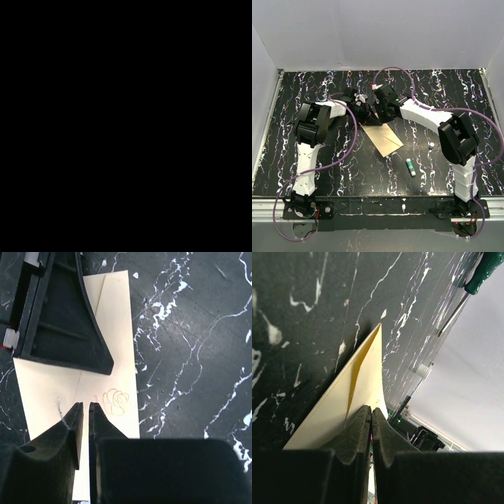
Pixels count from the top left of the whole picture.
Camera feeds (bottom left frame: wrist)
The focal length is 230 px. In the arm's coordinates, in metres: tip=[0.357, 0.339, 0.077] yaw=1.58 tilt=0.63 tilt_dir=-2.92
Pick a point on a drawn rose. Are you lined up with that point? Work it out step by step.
Drawn rose: pixel (116, 401)
Spot straight below the gripper: (97, 382)
Error right in the image ≈ 0.018 m
Error up in the image ≈ -0.017 m
Image right, in the arm's axes = (cos(yaw), sin(yaw)) = (cos(1.58), sin(1.58)) = (-0.009, 1.000)
Image up, in the arm's axes = (-sin(yaw), cos(yaw)) = (-1.000, -0.009)
Move = error right × image right + error up × image up = 0.018 × (-0.009, 1.000) + (-0.017) × (-1.000, -0.009) = (0.017, 0.018) m
Goal = tip + move = (0.357, 0.339) + (0.017, 0.018) = (0.374, 0.357) m
Length of the move = √(0.017² + 0.018²) = 0.025 m
Lined up (within 0.02 m)? 0.025 ≥ 0.02, so no
